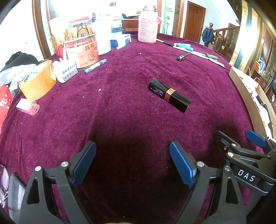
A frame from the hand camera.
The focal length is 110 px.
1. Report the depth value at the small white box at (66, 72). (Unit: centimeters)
19.0
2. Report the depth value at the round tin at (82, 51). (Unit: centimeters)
18.9
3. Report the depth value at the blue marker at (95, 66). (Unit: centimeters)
22.1
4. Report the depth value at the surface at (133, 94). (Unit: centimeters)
17.0
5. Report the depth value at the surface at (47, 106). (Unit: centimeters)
15.5
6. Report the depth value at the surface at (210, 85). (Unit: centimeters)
20.2
